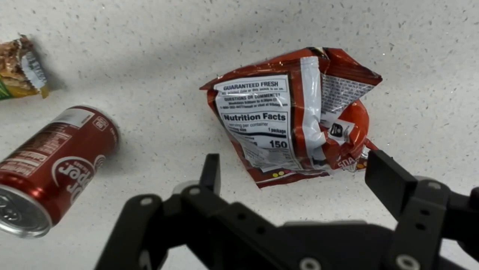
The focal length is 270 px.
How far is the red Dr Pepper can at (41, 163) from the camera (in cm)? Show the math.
True size ≈ 5.5 cm
Endpoints: (20, 146), (80, 194)
Size in the image = √((80 − 20)² + (194 − 146)²) = 77 px
Distance = focal length × true size / size in the image = 270 × 5.5 / 77 = 19.3 cm
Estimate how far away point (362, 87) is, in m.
0.178
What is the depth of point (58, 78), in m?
0.245
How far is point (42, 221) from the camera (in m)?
0.191
